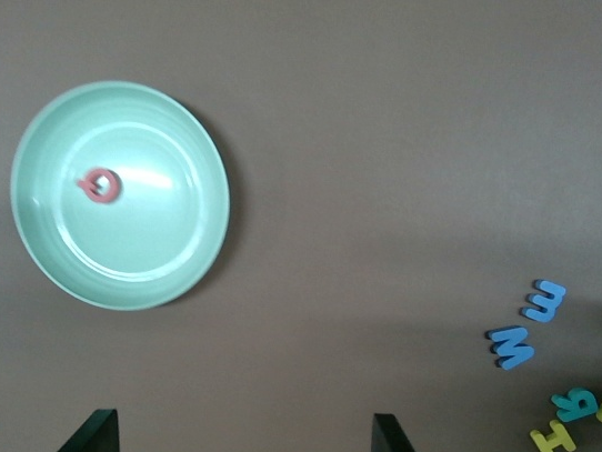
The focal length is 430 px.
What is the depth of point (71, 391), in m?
0.441
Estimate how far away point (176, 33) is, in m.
0.379
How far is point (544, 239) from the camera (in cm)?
38.4
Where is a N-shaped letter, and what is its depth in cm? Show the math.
Position in the image: (560, 438)
Edge pixels: (539, 448), (566, 432)
Size in pixels = √((566 − 539)² + (448 − 432)²) = 31 px
True size ≈ 3.0 cm
Depth = focal length × true size ÷ size in pixels = 430 × 3.0 ÷ 31 = 41.6 cm
